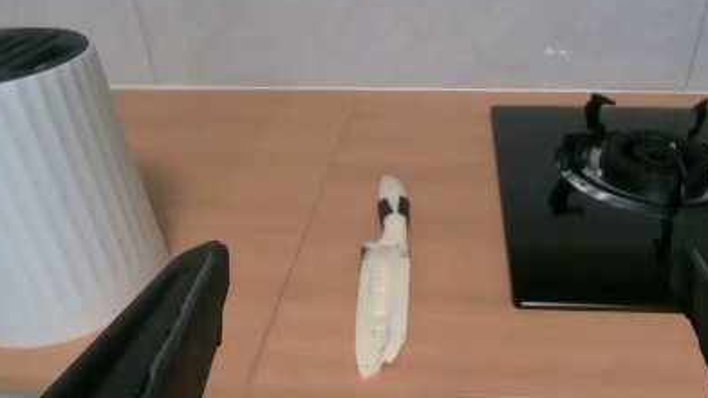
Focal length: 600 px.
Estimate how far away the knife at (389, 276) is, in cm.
50.2
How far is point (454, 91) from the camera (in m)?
0.858
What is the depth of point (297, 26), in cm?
83.3
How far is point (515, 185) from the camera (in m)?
0.631
